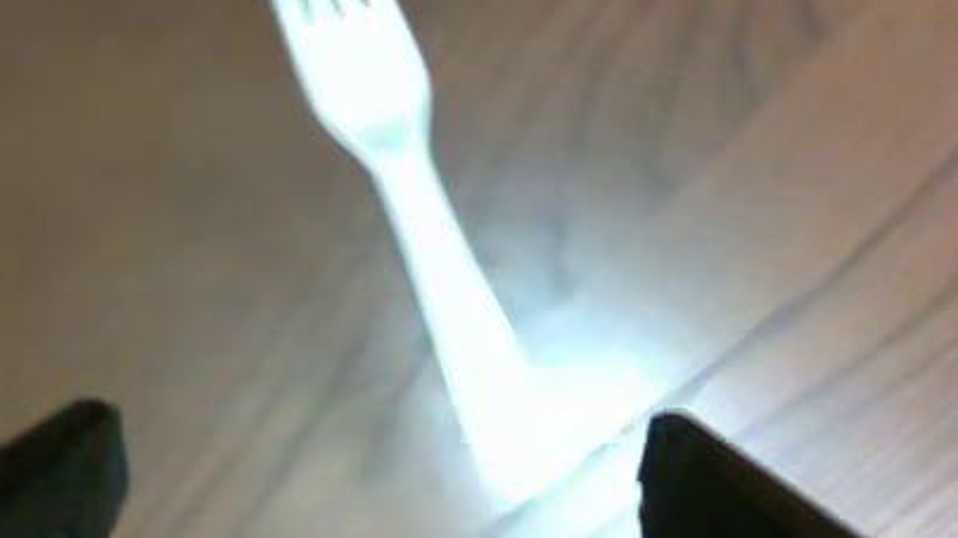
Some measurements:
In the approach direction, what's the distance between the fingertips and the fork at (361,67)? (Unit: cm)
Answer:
10.4cm
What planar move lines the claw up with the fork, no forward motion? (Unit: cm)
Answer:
Left 0.4cm, up 2.1cm
